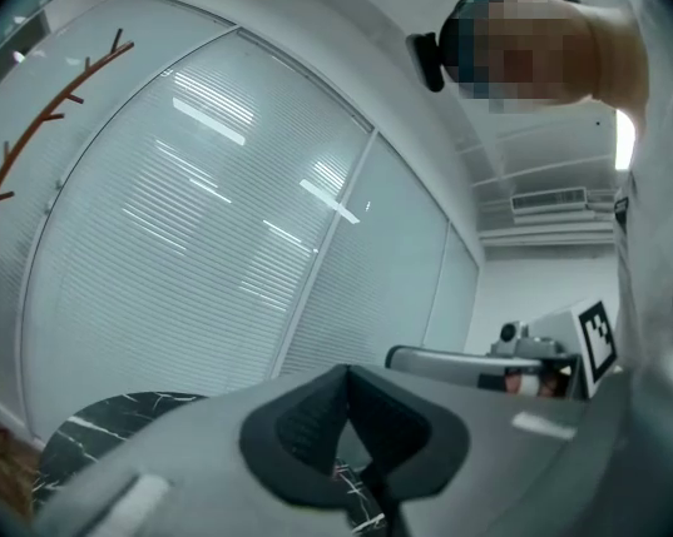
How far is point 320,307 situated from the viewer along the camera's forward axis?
33.06 inches

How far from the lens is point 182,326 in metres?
0.535

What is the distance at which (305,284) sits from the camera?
2.617ft

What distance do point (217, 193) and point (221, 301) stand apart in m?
0.398

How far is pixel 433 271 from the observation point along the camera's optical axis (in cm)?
135.4

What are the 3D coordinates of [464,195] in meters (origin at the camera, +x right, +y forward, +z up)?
(1.360, 1.738, 0.785)

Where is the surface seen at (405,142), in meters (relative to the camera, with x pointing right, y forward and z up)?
(0.505, 1.206, 0.933)

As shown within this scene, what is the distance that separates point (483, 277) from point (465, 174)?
4.099 ft

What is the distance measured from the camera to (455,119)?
1.498 m

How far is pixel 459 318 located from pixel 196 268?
2.092 metres

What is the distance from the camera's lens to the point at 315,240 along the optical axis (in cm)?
83.7

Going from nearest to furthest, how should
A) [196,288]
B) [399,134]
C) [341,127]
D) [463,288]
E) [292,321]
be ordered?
[196,288] → [292,321] → [341,127] → [399,134] → [463,288]

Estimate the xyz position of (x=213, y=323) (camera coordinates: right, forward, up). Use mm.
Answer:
(-447, 600, -199)

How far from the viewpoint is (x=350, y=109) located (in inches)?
37.08

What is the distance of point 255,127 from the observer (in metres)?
0.666

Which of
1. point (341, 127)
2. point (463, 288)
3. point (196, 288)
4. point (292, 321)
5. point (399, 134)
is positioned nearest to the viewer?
point (196, 288)

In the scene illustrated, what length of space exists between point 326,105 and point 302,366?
1349 millimetres

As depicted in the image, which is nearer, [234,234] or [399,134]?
[234,234]

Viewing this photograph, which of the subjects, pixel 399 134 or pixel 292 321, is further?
pixel 399 134

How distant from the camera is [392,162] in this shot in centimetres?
113.0

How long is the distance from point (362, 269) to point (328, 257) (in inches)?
8.28

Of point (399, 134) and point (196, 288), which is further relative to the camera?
point (399, 134)

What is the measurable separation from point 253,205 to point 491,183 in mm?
2526
